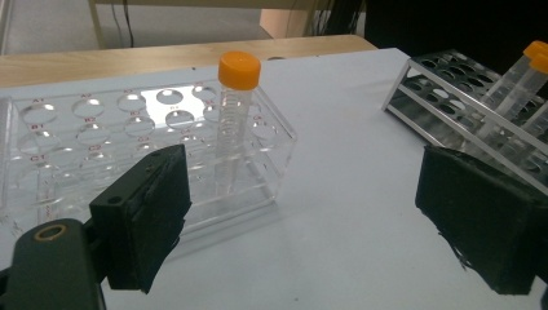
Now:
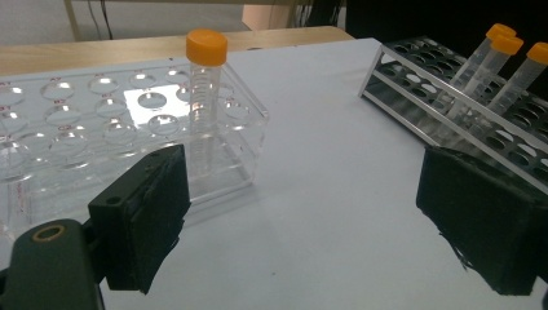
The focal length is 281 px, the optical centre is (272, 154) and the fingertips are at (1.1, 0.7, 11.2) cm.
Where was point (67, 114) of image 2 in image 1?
[97, 132]
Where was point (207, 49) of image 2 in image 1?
[240, 73]
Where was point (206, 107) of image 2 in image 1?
[234, 128]
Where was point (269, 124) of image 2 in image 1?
[296, 144]
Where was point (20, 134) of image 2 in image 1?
[52, 154]
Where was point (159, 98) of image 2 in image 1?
[186, 117]
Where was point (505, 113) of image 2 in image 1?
[543, 135]
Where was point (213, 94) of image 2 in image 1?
[242, 115]
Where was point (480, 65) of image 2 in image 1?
[516, 83]
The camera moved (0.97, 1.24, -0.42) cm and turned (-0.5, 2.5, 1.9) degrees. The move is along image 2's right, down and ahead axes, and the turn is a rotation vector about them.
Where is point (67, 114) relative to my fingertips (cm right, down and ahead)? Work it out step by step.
In image 1: (97, 132)
Lens distortion: small
Corrected for the turn = (97, 132) rotated by (0.5, -2.5, -1.9) degrees = (79, 135)
Parallax in y = 135 - 114 = 21 px
Pixels from centre = 135 - 154 = -19 px
Depth = (focal length * move down - pixels from centre * move ahead) / parallax = (281 * 1.24 - (-19) * (-0.42)) / 21 = (348.44 - 7.98) / 21 = 340.46 / 21 = 16.2 cm
Right of the camera = (x - centre x) * depth / focal length = (67 - 272) * 16.2 / 281 = -11.8 cm
Down from the camera = (y - centre y) * depth / focal length = (114 - 154) * 16.2 / 281 = -2.3 cm
Offset = (right, down, depth) - fingertips = (-11.8, -2.3, 16.2) - (1.1, 0.7, 11.2) = (-12.9, -3.0, 5.0) cm
Would closing now pinch that exact spot? no
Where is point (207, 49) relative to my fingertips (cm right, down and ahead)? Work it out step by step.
In image 1: (240, 73)
Lens distortion: small
Corrected for the turn = (240, 73) rotated by (0.5, -2.5, -1.9) degrees = (225, 71)
Parallax in y = 71 - 49 = 22 px
Pixels from centre = 71 - 154 = -83 px
Depth = (focal length * move down - pixels from centre * move ahead) / parallax = (281 * 1.24 - (-83) * (-0.42)) / 22 = (348.44 - 34.86) / 22 = 313.58 / 22 = 14.3 cm
Right of the camera = (x - centre x) * depth / focal length = (207 - 272) * 14.3 / 281 = -3.3 cm
Down from the camera = (y - centre y) * depth / focal length = (49 - 154) * 14.3 / 281 = -5.3 cm
Offset = (right, down, depth) - fingertips = (-3.3, -5.3, 14.3) - (1.1, 0.7, 11.2) = (-4.4, -6.0, 3.1) cm
Would closing now pinch that exact spot? no
